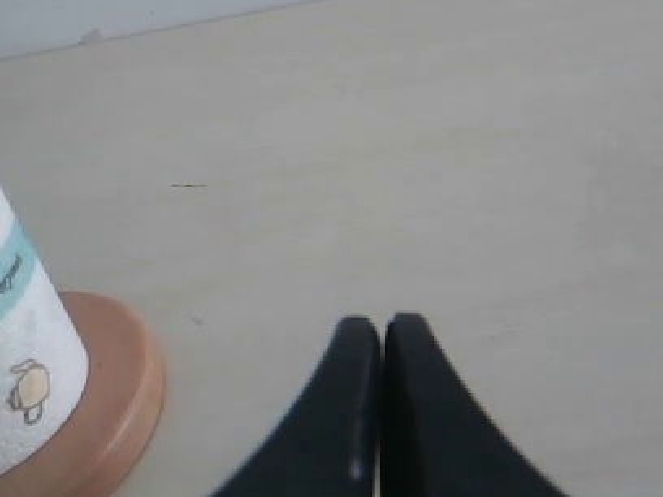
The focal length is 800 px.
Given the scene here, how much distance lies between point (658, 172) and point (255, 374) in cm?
22.2

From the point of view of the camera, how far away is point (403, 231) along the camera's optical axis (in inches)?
15.98

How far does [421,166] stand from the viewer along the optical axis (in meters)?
0.445

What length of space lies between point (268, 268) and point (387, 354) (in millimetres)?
305

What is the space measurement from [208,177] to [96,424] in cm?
18.7

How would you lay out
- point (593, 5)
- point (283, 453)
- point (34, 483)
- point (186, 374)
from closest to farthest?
point (283, 453), point (34, 483), point (186, 374), point (593, 5)

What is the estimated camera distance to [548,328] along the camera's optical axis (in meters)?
0.339

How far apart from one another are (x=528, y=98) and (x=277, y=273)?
0.193 meters

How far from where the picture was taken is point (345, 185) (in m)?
0.446

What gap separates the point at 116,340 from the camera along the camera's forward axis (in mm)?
365

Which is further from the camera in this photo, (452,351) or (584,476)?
(452,351)

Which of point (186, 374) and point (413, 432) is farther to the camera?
point (186, 374)

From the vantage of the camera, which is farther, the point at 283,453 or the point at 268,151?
the point at 268,151

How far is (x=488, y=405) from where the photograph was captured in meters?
0.318

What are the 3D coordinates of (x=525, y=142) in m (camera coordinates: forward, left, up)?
(0.441, -0.109, 0.059)

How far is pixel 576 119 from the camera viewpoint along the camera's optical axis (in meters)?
0.446

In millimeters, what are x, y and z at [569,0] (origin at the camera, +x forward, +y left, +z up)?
(561, -174, 180)

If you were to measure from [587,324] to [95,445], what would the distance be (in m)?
0.202

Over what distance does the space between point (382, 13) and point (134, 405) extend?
1.259ft

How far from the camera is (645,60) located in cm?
47.8

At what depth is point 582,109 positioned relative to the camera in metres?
0.454

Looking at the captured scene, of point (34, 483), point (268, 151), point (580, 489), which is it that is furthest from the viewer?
point (268, 151)

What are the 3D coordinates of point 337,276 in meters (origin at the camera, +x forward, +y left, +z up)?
(0.392, -0.003, -0.014)
